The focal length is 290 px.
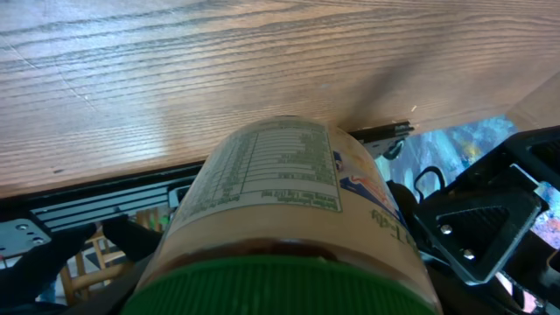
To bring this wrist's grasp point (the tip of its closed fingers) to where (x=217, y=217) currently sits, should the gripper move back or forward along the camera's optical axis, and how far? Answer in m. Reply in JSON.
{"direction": "back", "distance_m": 0.025}

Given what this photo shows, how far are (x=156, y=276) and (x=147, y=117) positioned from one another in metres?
0.228

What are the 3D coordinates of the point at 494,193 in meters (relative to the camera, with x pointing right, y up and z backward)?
(0.132, -0.022, -0.174)

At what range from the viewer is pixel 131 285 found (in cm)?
8.0

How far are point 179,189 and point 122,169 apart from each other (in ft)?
0.217

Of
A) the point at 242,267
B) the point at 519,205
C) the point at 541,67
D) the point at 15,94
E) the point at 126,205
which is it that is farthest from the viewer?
the point at 541,67

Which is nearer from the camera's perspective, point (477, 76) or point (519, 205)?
point (519, 205)

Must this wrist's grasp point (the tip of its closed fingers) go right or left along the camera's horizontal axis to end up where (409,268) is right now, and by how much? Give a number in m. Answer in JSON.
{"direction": "right", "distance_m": 0.031}

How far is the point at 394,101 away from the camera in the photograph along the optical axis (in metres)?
0.430

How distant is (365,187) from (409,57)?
32.7 cm

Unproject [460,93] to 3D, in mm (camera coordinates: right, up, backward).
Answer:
(321, 116, -504)

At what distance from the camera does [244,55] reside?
0.247 meters

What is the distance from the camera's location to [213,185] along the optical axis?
0.269 feet

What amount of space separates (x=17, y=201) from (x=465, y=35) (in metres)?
0.537

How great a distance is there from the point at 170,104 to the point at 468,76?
1.507 feet

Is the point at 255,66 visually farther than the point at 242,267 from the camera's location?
Yes

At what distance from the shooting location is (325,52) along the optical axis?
28.3 centimetres

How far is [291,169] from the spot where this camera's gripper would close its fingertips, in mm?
34

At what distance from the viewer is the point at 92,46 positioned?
7.48 inches

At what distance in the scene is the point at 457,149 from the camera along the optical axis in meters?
0.854

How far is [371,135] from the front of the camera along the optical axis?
0.471 m

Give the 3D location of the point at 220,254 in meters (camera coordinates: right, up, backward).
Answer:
(-0.013, -0.021, -0.061)

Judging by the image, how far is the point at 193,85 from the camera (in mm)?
253

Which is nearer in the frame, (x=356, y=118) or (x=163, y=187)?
(x=163, y=187)

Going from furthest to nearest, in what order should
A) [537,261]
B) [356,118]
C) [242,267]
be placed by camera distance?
[356,118] > [537,261] > [242,267]

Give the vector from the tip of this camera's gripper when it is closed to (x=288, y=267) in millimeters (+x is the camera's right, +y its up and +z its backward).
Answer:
(2, 12, 39)

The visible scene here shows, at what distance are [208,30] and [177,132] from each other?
0.120 meters
